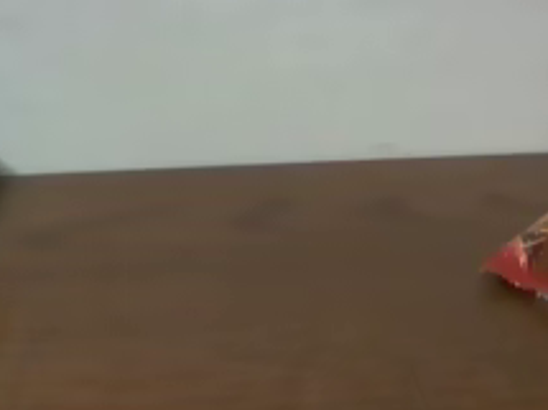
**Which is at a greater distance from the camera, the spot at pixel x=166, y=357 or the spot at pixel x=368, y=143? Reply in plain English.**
That would be the spot at pixel x=368, y=143.

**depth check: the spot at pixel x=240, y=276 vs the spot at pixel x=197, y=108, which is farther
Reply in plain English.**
The spot at pixel x=197, y=108 is the farther one.

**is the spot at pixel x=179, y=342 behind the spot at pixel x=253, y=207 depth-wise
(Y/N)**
N

